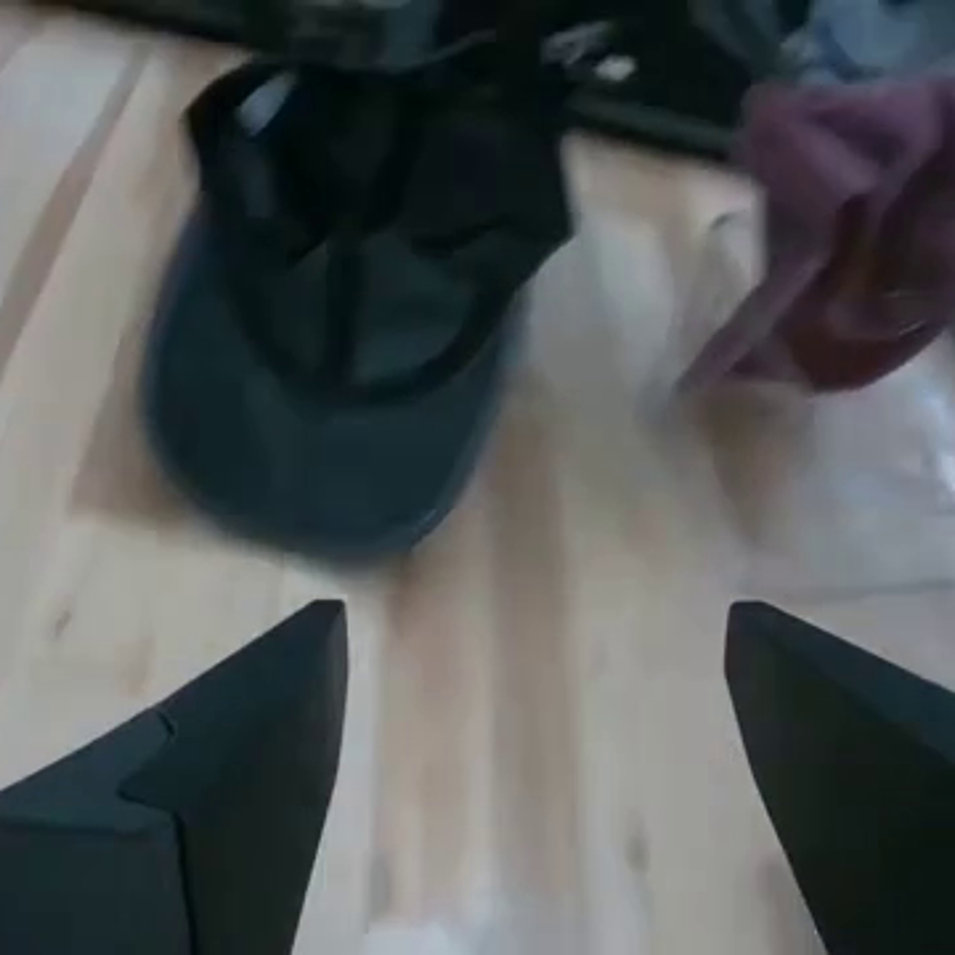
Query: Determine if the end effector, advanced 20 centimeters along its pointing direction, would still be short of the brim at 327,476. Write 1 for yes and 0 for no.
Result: 1
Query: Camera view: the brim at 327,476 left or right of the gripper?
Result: With respect to the fingers, the brim at 327,476 is located on the left.
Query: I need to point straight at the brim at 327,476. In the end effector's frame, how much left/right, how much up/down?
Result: The alignment correction needed for the brim at 327,476 in the gripper's own frame is 6.7 centimeters to the left and 7.4 centimeters down.
